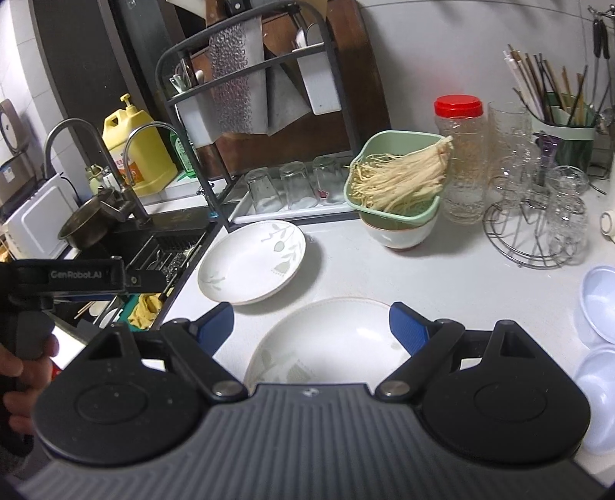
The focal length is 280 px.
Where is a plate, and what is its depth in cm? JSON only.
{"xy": [259, 257], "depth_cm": 47.4}
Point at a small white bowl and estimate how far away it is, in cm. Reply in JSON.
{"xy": [396, 235], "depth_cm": 35.0}
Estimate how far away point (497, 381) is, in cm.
5.0
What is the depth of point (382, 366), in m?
0.271
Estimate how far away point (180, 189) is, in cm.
78.5
